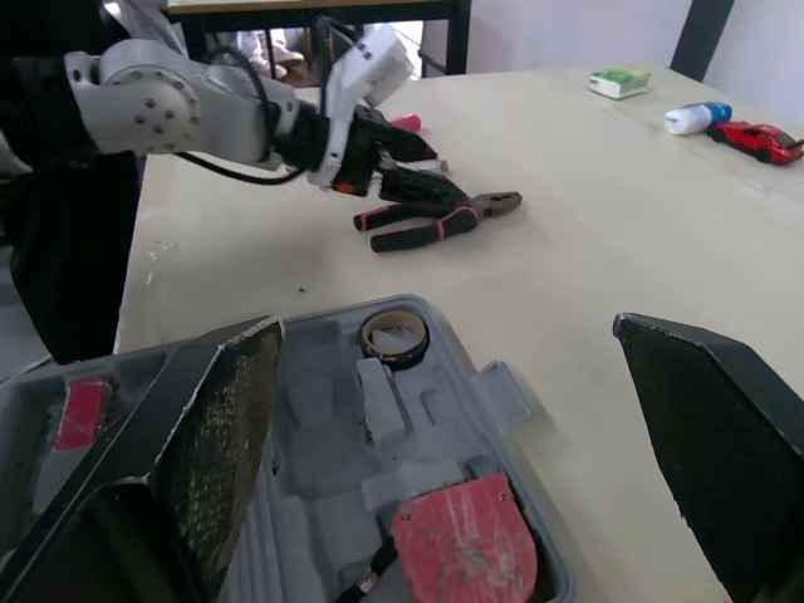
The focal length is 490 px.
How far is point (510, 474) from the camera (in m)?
0.239
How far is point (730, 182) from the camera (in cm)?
52.6
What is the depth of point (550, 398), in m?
0.290
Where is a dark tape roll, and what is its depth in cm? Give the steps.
Pixel: (397, 319)
Endpoints: (363, 322), (425, 352)
Apparent size = √((425 − 363)² + (352 − 322)²) = 69 px
Real size ≈ 4.5 cm
Distance = focal length × real size / apparent size = 490 × 4.5 / 69 = 32.0 cm
